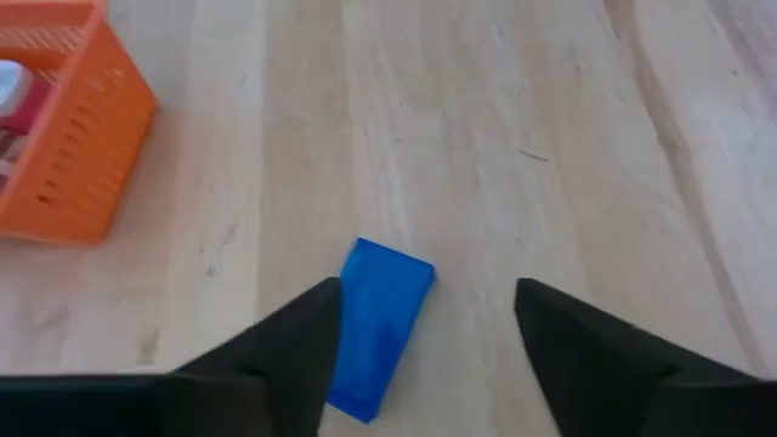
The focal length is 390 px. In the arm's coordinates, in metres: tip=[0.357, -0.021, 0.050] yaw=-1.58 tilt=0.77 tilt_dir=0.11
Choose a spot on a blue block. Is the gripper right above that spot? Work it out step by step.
Blue block: pixel (379, 322)
Going straight down, the gripper lands at: (433, 323)
Gap right in the image ≈ -0.019 m
Gap up in the image ≈ -0.001 m
Image right, in the arm's axes = (cos(yaw), sin(yaw)) = (cos(-1.58), sin(-1.58)) = (-0.009, -1.000)
Image up, in the arm's axes = (-sin(yaw), cos(yaw)) = (1.000, -0.009)
Move = gap right × image right + gap up × image up = -0.019 × (-0.009, -1.000) + (-0.001) × (1.000, -0.009) = (-0.001, 0.019) m
New position = tip + move = (0.357, -0.021) + (-0.001, 0.019) = (0.356, -0.002) m
Length of the move = √((-0.001)² + 0.019²) = 0.019 m
Lined up (within 0.02 m)? 0.019 < 0.02, so yes
